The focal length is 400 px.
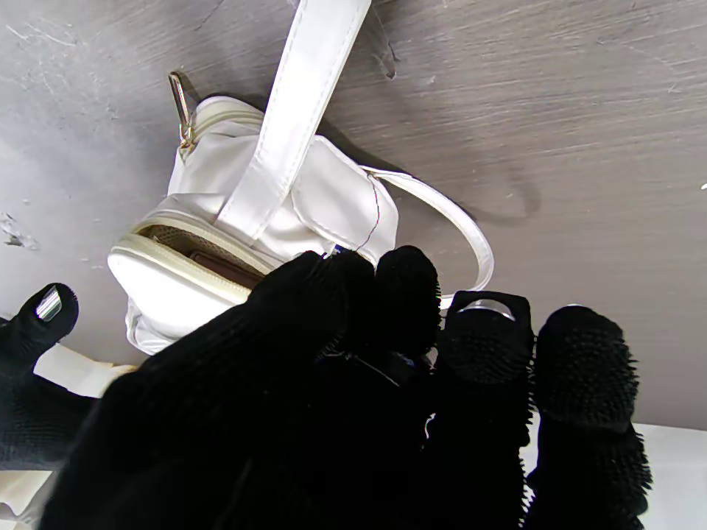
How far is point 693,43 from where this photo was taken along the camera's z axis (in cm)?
14.5

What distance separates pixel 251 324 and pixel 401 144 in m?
0.16

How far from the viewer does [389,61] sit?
18.3cm

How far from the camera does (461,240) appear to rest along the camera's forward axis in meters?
0.28

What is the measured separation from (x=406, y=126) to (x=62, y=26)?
0.19 m

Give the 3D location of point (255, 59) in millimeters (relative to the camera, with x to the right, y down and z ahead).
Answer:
(-47, -100, 201)

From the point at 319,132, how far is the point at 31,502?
3.023 ft

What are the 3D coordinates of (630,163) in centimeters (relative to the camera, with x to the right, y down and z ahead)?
(13.4, -4.9, 19.2)

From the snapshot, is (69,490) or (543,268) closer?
(69,490)

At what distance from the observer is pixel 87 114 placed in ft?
0.87

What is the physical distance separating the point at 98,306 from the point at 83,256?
0.19 metres

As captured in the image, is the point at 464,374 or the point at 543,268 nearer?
the point at 464,374

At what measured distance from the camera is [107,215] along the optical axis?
1.230 feet

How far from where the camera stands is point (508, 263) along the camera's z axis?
0.919ft

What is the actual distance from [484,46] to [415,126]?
0.05m

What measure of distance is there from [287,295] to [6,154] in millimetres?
366

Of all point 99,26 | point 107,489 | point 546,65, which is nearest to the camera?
point 107,489

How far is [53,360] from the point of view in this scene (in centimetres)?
98.9

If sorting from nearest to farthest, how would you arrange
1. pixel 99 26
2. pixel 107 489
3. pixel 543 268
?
1. pixel 107 489
2. pixel 99 26
3. pixel 543 268

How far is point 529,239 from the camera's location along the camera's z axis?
25.4 cm

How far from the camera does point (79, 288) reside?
580 millimetres

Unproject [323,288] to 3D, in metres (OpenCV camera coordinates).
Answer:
(-0.007, 0.006, 0.100)

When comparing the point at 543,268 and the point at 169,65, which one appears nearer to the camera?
the point at 169,65
